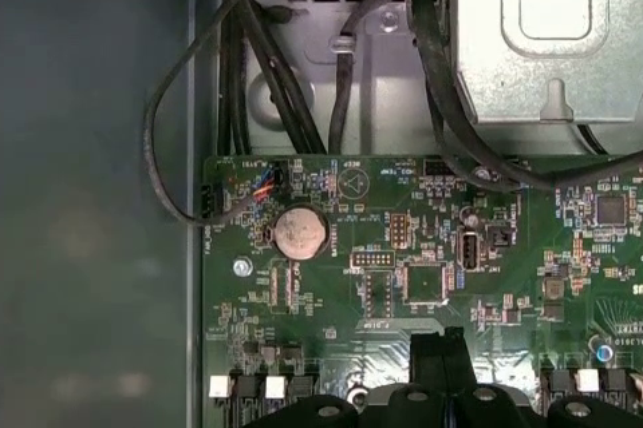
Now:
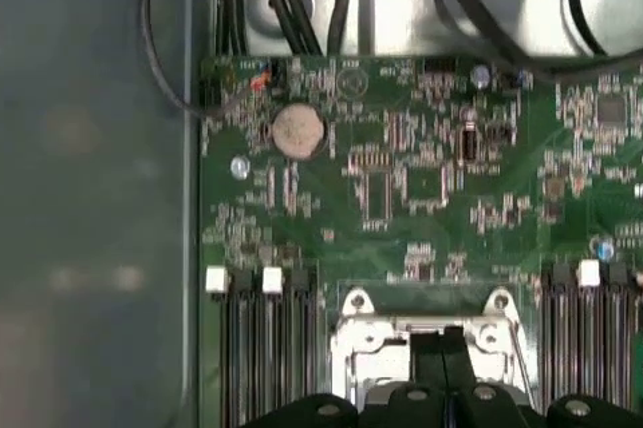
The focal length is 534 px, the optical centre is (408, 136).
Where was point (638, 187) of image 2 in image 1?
[637, 287]
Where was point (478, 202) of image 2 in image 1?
[479, 302]
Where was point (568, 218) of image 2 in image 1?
[567, 317]
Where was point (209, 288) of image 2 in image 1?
[212, 393]
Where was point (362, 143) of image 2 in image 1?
[363, 243]
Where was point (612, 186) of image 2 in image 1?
[611, 285]
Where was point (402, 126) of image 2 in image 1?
[403, 226]
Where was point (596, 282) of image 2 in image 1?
[595, 388]
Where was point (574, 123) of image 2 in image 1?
[573, 223]
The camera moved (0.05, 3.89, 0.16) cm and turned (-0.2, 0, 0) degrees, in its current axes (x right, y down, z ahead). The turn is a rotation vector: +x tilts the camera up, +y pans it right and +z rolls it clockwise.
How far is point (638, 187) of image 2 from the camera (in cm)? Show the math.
In image 1: (637, 287)
Lens distortion: small
Corrected for the turn = (637, 287) rotated by (0.2, 0, 0) degrees = (637, 285)
Disparity in y = 285 - 187 = 98 px
Pixels from centre = 285 - 136 = 149 px
Depth = (focal length · move down - pixels from centre · move ahead) / disparity = (534 · 3.89 - 149 · 0.16) / 98 = (2077.26 - 23.84) / 98 = 2053.42 / 98 = 21.0 cm
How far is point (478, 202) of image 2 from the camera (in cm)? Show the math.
In image 1: (479, 302)
Lens distortion: small
Corrected for the turn = (479, 302) rotated by (0.2, 0, 0) degrees = (479, 300)
Disparity in y = 300 - 202 = 98 px
Pixels from centre = 300 - 136 = 164 px
Depth = (focal length · move down - pixels from centre · move ahead) / disparity = (534 · 3.89 - 164 · 0.16) / 98 = (2077.26 - 26.24) / 98 = 2051.02 / 98 = 20.9 cm
